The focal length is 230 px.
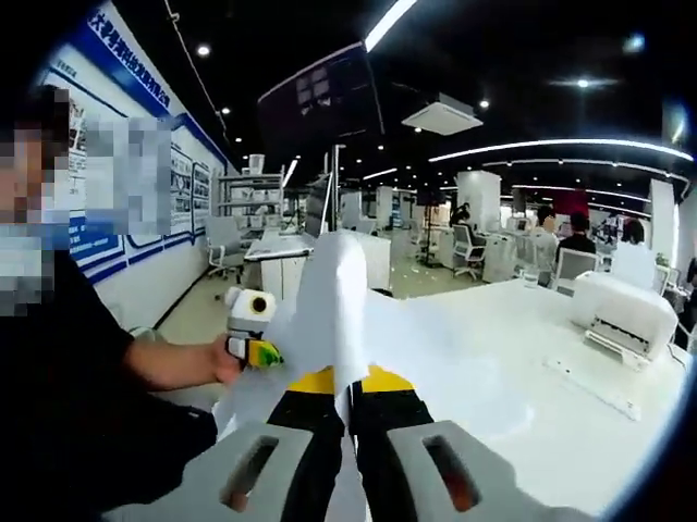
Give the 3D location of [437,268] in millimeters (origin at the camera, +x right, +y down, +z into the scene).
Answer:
(1672, 65, 4133)

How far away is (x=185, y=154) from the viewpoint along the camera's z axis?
7.417 ft

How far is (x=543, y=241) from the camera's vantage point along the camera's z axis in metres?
1.761

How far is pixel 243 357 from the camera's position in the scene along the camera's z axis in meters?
0.283

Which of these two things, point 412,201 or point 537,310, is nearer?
point 537,310

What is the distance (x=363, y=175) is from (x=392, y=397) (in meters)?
5.136

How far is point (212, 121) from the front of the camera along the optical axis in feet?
9.379

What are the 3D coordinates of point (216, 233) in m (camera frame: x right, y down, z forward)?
(-1.641, -0.389, 2.485)

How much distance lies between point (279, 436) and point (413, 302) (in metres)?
0.644

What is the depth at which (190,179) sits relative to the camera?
8.434 feet

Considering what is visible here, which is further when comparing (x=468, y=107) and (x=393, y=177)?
(x=393, y=177)

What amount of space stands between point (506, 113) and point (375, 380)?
3947mm

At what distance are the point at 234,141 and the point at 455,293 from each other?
511.6 centimetres

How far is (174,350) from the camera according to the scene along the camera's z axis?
28.7cm

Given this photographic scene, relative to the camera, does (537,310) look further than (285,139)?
No

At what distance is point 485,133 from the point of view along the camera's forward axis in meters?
3.101

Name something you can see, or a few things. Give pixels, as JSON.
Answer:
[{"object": "white printer", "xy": [634, 315]}]

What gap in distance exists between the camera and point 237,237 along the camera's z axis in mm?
2728
